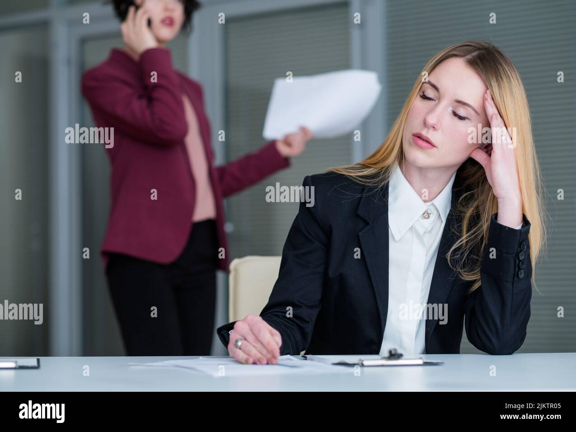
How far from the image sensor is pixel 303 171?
3519 millimetres

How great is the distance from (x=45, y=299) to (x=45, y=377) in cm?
327

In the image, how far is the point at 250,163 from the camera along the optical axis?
2864 millimetres

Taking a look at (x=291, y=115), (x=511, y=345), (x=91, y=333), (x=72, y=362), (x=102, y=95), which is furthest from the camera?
(x=91, y=333)

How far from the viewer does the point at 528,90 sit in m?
3.10

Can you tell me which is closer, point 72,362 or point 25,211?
point 72,362

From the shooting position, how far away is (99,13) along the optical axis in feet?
12.6

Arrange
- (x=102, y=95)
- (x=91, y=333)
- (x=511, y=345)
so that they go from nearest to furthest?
(x=511, y=345) → (x=102, y=95) → (x=91, y=333)

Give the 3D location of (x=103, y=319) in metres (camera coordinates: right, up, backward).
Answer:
(-1.11, -0.62, -3.92)

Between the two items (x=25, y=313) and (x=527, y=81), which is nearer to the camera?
(x=527, y=81)

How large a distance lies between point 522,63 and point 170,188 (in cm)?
183

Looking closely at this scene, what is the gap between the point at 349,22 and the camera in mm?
3376

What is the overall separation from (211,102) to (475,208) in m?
2.34

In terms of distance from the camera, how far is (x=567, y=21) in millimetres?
3086

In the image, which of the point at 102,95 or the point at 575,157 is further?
the point at 575,157

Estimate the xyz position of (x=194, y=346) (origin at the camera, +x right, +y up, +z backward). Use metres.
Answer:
(-0.34, -0.48, -2.42)

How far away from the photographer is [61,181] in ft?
12.7

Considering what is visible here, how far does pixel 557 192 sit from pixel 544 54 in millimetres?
658

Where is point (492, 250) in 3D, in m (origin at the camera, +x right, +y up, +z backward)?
(0.42, -0.07, -1.33)

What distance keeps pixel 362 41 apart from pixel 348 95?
0.58m

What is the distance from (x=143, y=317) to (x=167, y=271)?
18 centimetres

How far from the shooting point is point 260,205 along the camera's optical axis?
3.58 metres

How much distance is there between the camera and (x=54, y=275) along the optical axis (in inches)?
152
